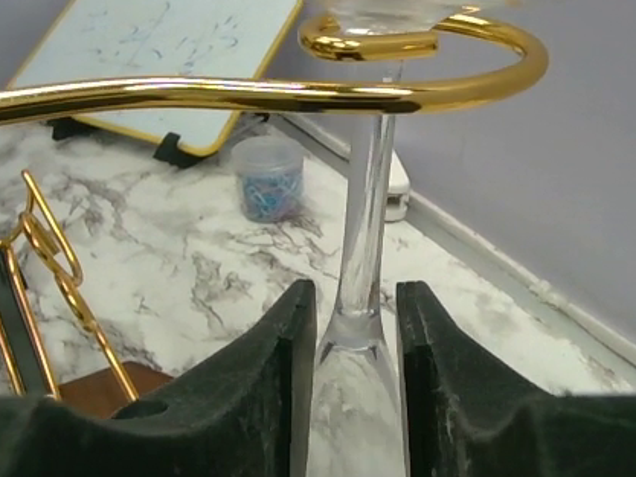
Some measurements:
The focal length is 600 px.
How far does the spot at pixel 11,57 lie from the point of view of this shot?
75.7 centimetres
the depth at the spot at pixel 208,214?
53.6 centimetres
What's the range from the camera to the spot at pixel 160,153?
57.4 centimetres
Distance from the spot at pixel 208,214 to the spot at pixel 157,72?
19.9 centimetres
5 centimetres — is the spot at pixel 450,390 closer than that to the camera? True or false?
False
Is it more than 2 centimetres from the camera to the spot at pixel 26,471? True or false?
True
